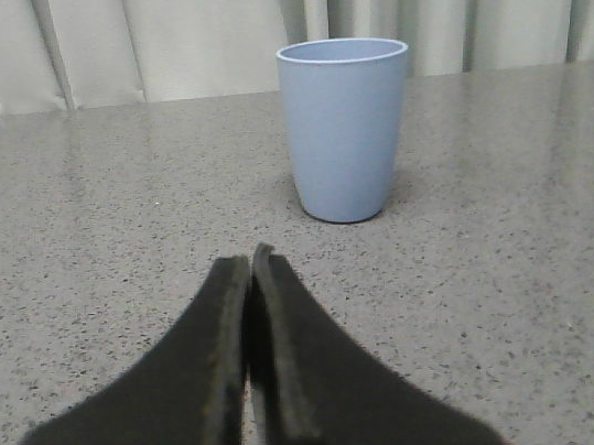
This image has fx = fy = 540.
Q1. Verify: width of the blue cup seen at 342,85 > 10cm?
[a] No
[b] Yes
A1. [a]

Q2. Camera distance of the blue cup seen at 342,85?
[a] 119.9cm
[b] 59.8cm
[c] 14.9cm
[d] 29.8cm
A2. [d]

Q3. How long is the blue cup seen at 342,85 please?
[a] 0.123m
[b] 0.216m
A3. [a]

